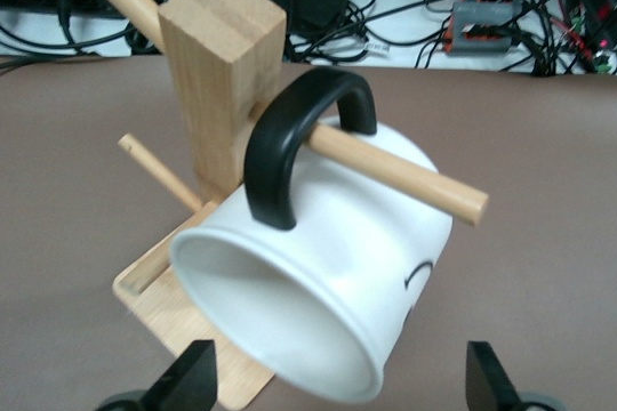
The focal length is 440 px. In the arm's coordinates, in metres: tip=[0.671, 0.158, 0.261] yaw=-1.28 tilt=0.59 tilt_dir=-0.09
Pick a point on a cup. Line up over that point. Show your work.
Cup: at (331, 285)
Where the gripper would land: (341, 366)
Error right in the image ~ -0.011 m
Error up in the image ~ 0.020 m
Image right, in the arm's axes = (cos(yaw), sin(yaw)) = (cos(-1.28), sin(-1.28)) = (0.287, -0.958)
Image up, in the arm's axes = (-sin(yaw), cos(yaw)) = (0.958, 0.287)
Move = error right * image right + error up * image up = -0.011 * (0.287, -0.958) + 0.020 * (0.958, 0.287) = (0.016, 0.016) m
New position = tip + move = (0.671, 0.158) + (0.016, 0.016) = (0.687, 0.174) m
Length of the move = sqrt(0.016**2 + 0.016**2) = 0.023 m
Lined up already (within 0.02 m)? 0.023 >= 0.02, so no
